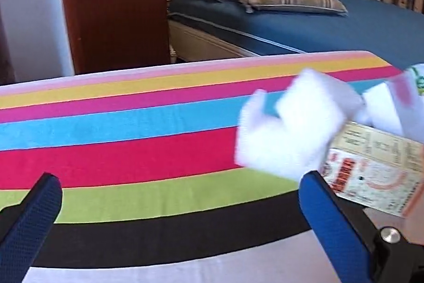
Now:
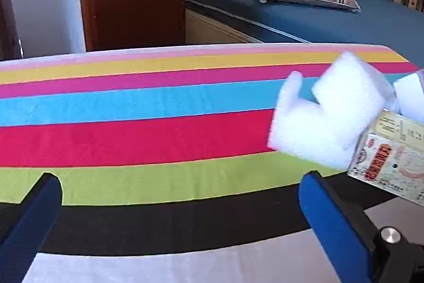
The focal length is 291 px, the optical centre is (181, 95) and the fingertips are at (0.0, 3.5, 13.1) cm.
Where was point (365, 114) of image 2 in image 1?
[325, 130]
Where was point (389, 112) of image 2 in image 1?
[356, 125]
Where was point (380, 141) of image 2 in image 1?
[342, 156]
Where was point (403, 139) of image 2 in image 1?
[367, 152]
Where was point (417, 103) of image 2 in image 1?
[387, 112]
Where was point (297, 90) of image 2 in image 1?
[261, 107]
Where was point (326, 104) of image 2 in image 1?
[288, 121]
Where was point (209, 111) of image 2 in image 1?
[180, 131]
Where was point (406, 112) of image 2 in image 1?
[377, 123]
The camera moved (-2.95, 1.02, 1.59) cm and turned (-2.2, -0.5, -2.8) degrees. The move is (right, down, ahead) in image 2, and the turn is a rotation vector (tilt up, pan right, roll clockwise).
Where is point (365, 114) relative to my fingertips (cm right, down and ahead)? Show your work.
Same point in image 1: (325, 130)
Lens distortion: too large to triangulate
Estimated depth ≈ 19.6 cm
Right of the camera ≈ 14.6 cm
Down from the camera ≈ 1.5 cm
Offset = (right, down, depth) - fingertips = (14.6, 1.5, 19.6) - (0.0, 3.5, 13.1) = (14.6, -2.0, 6.5) cm
Between the fingers? no
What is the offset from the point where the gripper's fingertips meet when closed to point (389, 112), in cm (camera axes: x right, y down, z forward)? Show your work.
Same point in image 1: (356, 125)
Lens distortion: too large to triangulate
Estimated depth ≈ 21.7 cm
Right of the camera ≈ 19.2 cm
Down from the camera ≈ 1.6 cm
Offset = (right, down, depth) - fingertips = (19.2, 1.6, 21.7) - (0.0, 3.5, 13.1) = (19.2, -1.9, 8.6) cm
Between the fingers? no
